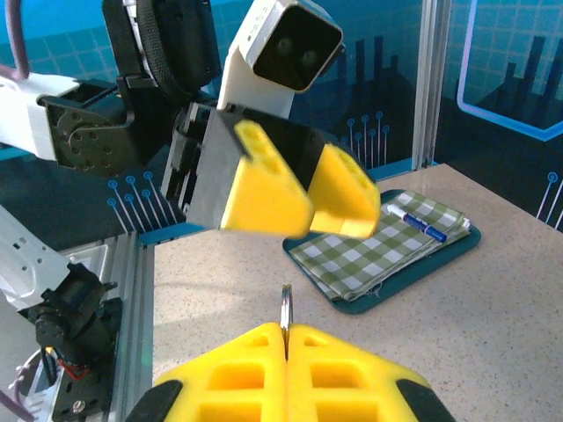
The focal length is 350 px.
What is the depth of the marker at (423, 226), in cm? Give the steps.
Actual size ≈ 12.9 cm
Endpoints: (387, 206), (446, 239)
Size in pixels = √((446 − 387)² + (239 − 206)²) = 68 px
Distance from the camera = focal length × actual size / size in pixels = 350 × 12.9 / 68 = 66.4 cm
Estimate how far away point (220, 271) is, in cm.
63.2
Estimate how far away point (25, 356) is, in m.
0.537
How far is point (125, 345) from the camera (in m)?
0.523
